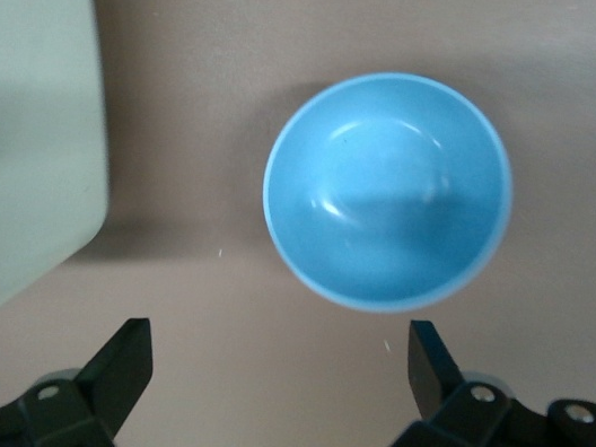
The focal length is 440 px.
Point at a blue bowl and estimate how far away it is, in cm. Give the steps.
Location: (387, 181)
Edges: (263, 192), (510, 192)
Size in pixels = 510 - 263 = 247 px
Physical size ≈ 13.5 cm
Depth = focal length · physical size / size in pixels = 440 · 13.5 / 247 = 24.0 cm
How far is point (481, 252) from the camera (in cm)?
24.2
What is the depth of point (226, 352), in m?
0.310
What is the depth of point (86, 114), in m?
0.243
